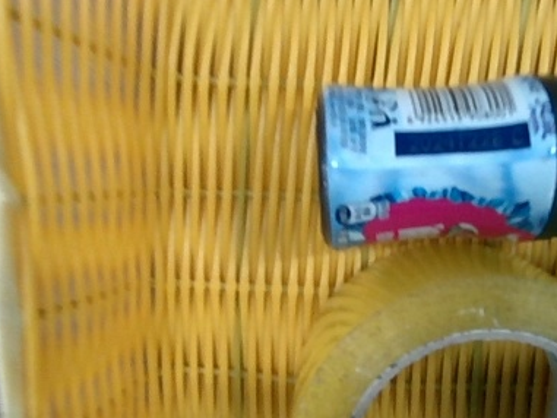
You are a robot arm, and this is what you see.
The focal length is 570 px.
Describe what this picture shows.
A slightly blurry view of a yellow woven surface holding a small container with a light blue label and part of a roll of clear yellowish tape.

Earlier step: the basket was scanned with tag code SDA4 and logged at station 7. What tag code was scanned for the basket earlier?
Tag code SDA4

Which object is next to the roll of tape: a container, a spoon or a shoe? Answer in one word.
Container

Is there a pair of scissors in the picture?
No, there are no scissors in the picture.

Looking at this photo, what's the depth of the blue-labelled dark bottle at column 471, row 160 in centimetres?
14.5 cm

